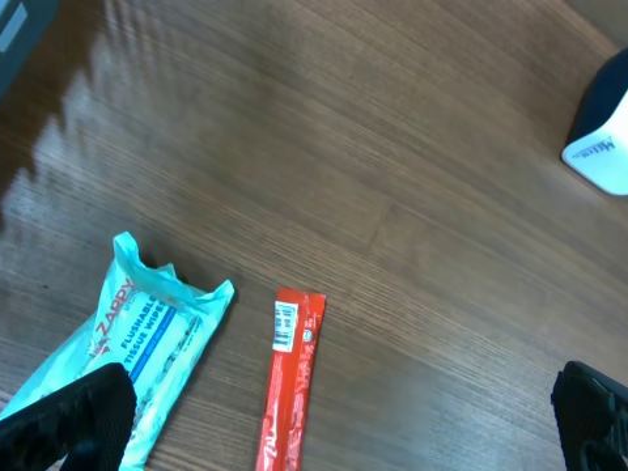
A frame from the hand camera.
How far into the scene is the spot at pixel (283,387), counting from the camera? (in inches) 11.4
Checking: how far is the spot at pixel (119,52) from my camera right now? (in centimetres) 29.3
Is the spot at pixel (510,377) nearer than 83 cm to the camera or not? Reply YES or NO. YES
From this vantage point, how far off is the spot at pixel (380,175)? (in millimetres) 334
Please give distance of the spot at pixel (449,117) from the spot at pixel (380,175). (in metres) 0.087
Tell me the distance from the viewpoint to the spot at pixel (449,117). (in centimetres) 35.7
